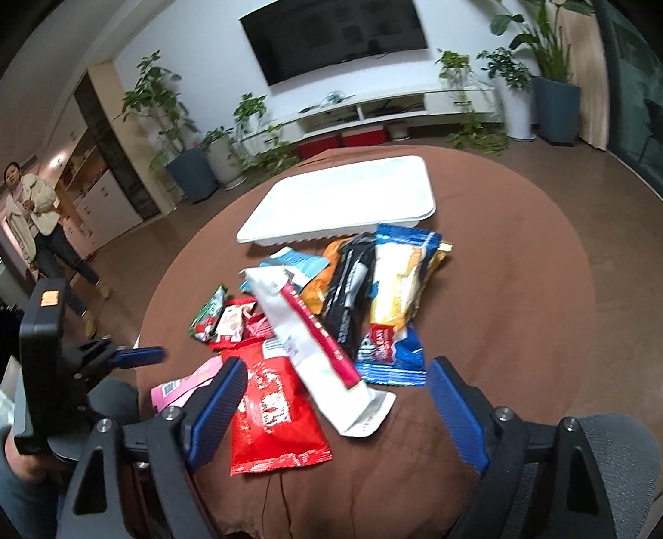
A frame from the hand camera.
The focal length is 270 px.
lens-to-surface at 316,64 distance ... 178 centimetres
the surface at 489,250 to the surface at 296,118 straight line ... 221 centimetres
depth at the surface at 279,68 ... 181 centimetres
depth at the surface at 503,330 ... 19 centimetres
